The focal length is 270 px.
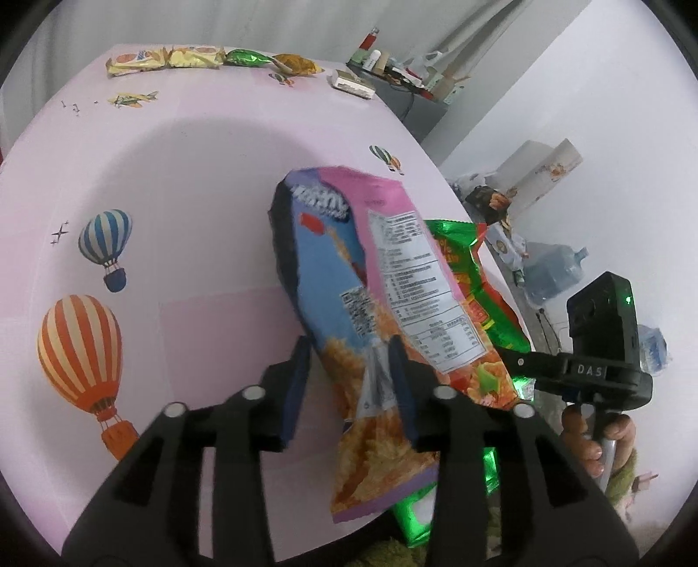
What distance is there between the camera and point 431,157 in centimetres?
137.7

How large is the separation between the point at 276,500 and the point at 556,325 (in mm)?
1902

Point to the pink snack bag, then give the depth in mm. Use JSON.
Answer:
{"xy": [371, 279], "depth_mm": 125}

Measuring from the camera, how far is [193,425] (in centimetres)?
6.1

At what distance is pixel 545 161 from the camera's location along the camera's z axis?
44.34 inches

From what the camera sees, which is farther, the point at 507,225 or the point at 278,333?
the point at 507,225

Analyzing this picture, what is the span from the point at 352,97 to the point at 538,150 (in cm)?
159.6

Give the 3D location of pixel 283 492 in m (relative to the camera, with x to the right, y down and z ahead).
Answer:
(-0.033, 0.104, 0.096)

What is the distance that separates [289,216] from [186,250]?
67 mm

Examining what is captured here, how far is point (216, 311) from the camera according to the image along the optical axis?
128 mm

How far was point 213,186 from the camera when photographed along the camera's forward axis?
0.542 feet

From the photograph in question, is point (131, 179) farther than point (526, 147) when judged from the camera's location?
No

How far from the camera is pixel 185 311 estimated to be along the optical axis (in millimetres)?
120

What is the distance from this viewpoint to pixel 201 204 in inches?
6.06

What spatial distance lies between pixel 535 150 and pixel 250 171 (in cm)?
184.3

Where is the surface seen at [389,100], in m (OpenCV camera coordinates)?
(0.161, -0.730, 0.920)

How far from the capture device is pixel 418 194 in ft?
0.94

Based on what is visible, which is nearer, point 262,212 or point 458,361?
point 458,361
